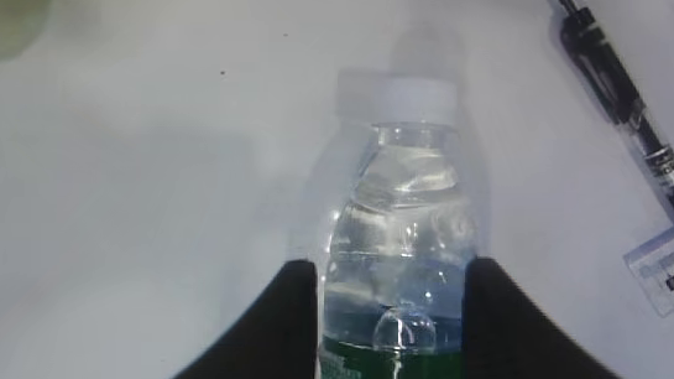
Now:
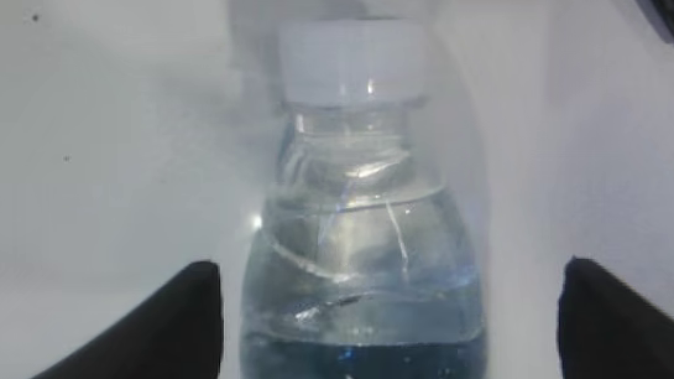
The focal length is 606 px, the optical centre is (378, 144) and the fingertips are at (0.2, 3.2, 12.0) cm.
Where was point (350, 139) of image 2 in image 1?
[409, 147]
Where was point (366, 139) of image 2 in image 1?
[418, 148]
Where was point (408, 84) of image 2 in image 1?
[445, 118]
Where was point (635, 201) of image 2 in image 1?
[588, 224]
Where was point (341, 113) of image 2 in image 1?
[405, 129]
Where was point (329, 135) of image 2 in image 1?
[395, 147]
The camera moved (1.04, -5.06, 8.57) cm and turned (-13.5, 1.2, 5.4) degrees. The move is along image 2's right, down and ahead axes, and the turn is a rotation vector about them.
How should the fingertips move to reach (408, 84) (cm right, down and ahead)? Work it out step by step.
Match in image 1: (445, 118)
Lens distortion: small
With the camera's turn undone = (445, 118) rotated by (13.5, -1.2, -5.4) degrees = (425, -35)
Disparity in y = -35 - 84 = -119 px
Pixels from centre = -35 - 144 = -179 px
Depth = (focal length * move down - pixels from centre * move ahead) / disparity = (606 * (-5.06) - (-179) * 8.57) / (-119) = (-3066.36 - (-1534.03)) / (-119) = -1532.33 / (-119) = 12.9 cm
Right of the camera = (x - centre x) * depth / focal length = (408 - 378) * 12.9 / 606 = 0.6 cm
Down from the camera = (y - centre y) * depth / focal length = (84 - 144) * 12.9 / 606 = -1.3 cm
From the fingertips = (right, down, depth) - fingertips = (0.6, -1.3, 12.9) - (0.2, 3.2, 12.0) = (0.4, -4.5, 0.9) cm
Between the fingers? no
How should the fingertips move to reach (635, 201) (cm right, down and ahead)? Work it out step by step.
Match in image 1: (588, 224)
Lens distortion: small
With the camera's turn undone = (588, 224) rotated by (13.5, -1.2, -5.4) degrees = (574, 61)
Disparity in y = 61 - 201 = -140 px
Pixels from centre = 61 - 144 = -83 px
Depth = (focal length * move down - pixels from centre * move ahead) / disparity = (606 * (-5.06) - (-83) * 8.57) / (-140) = (-3066.36 - (-711.31)) / (-140) = -2355.05 / (-140) = 16.8 cm
Right of the camera = (x - centre x) * depth / focal length = (635 - 378) * 16.8 / 606 = 7.1 cm
Down from the camera = (y - centre y) * depth / focal length = (201 - 144) * 16.8 / 606 = 1.6 cm
From the fingertips = (right, down, depth) - fingertips = (7.1, 1.6, 16.8) - (0.2, 3.2, 12.0) = (6.9, -1.6, 4.8) cm
Between the fingers? no
